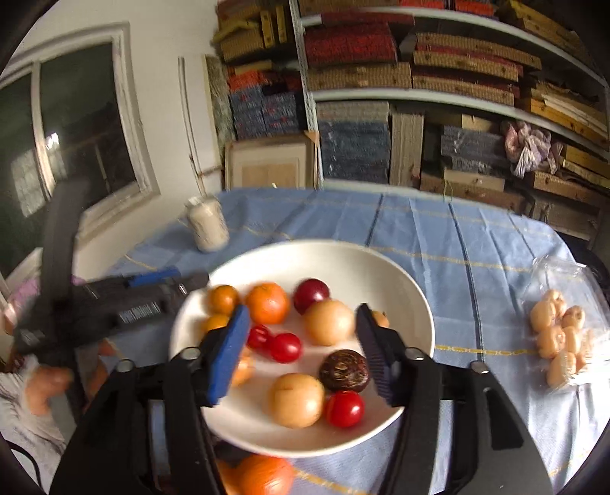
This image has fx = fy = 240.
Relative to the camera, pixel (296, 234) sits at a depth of 41.8 centimetres.
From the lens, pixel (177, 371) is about 6.4 centimetres away.
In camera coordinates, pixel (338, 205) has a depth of 50.2 centimetres.
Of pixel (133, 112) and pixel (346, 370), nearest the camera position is pixel (346, 370).
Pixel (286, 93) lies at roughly 118.4 centimetres from the camera.
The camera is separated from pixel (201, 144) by 131.7 centimetres.
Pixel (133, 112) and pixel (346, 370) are 152.1 centimetres apart.
